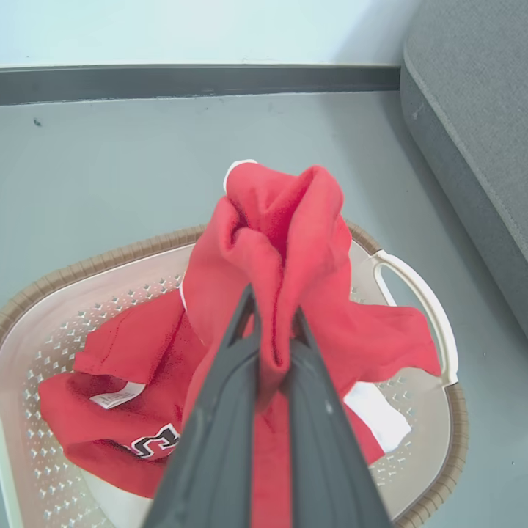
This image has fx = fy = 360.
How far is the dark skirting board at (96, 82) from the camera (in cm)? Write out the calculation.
Actual size: about 4.7 cm
Edges: (96, 65), (98, 100)
Size in the image = sqrt((98 - 96)^2 + (100 - 65)^2) = 35 px
Distance = focal length * actual size / size in the image = 360 * 4.7 / 35 = 48.3 cm
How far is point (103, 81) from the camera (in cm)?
46.6
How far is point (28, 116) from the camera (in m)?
0.424
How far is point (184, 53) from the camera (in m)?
0.481
